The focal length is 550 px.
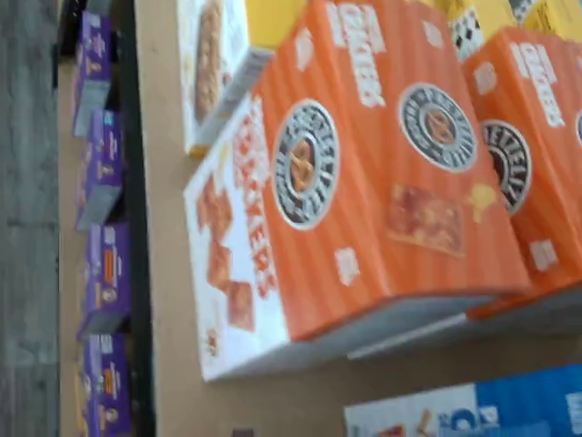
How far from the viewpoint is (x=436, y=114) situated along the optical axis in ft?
0.757

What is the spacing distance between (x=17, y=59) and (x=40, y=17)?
0.431ft

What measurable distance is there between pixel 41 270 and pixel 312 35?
0.946 metres

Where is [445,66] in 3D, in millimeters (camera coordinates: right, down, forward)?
(66, -73, 248)

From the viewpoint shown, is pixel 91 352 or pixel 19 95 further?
pixel 19 95

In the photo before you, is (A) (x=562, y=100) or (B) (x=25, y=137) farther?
(B) (x=25, y=137)

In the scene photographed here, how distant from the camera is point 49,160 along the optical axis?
1.120 metres

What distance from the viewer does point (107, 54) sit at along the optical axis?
2.991 feet

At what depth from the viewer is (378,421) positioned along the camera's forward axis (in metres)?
0.350

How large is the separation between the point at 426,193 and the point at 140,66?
0.301 metres

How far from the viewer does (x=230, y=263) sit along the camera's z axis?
31.1 cm

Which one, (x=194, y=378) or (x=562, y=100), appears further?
(x=194, y=378)

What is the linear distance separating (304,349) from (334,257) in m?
0.079

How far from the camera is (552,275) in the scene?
0.840 ft

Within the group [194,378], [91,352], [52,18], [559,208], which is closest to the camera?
[559,208]

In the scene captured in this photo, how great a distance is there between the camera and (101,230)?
829 mm

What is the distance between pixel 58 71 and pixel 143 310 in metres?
0.928

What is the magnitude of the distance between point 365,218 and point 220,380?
0.206 m

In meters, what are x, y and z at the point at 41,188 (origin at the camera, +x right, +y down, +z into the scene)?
(-0.508, -0.078, 1.090)

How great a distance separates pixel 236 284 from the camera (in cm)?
30.4

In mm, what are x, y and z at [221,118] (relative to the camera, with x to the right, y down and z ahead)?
(-52, -74, 370)

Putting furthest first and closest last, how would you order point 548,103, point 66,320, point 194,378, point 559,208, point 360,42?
point 66,320 → point 194,378 → point 548,103 → point 559,208 → point 360,42

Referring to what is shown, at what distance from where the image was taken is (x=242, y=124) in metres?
0.302
